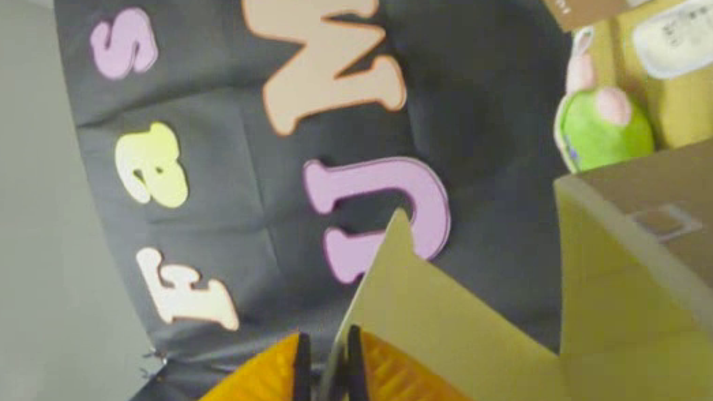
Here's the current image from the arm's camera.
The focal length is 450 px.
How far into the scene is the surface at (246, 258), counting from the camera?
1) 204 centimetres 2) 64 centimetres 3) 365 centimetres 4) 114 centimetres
4)
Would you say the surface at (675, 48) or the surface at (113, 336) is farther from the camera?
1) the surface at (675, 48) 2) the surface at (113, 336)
2)
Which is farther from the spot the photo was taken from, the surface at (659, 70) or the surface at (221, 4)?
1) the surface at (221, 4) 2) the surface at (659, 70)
1)
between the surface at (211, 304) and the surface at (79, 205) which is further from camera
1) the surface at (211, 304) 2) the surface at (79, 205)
2)
